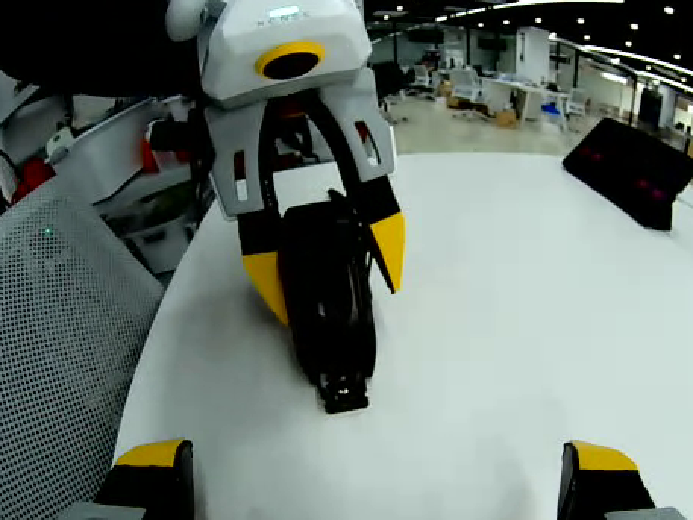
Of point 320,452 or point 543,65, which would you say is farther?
point 543,65

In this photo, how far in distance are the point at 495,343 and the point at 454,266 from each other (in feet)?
0.283

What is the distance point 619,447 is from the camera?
10.9cm

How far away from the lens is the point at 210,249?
13.34 inches

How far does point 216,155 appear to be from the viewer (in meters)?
0.163

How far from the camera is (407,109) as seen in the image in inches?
149.56

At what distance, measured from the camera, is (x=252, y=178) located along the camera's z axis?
16.7 centimetres

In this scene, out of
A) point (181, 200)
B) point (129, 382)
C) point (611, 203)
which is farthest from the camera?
point (181, 200)

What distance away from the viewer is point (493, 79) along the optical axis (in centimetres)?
320.8

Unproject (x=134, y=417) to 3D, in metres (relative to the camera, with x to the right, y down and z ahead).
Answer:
(-0.151, 0.104, 0.168)

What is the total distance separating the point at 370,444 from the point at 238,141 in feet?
0.580

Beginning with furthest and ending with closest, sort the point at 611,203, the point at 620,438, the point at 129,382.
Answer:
the point at 611,203
the point at 129,382
the point at 620,438

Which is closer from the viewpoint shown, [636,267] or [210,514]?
[210,514]

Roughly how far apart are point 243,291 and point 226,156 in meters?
0.137

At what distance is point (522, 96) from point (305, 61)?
406.8cm

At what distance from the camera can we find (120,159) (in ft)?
3.091

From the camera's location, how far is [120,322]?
23.2cm

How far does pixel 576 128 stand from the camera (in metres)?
3.236

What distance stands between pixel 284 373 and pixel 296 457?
0.059 m

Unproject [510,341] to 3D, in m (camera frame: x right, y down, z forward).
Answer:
(0.109, 0.054, 0.189)

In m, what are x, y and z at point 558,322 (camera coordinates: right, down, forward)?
(0.155, 0.044, 0.195)

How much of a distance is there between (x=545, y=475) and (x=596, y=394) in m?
0.067

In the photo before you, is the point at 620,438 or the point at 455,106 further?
the point at 455,106
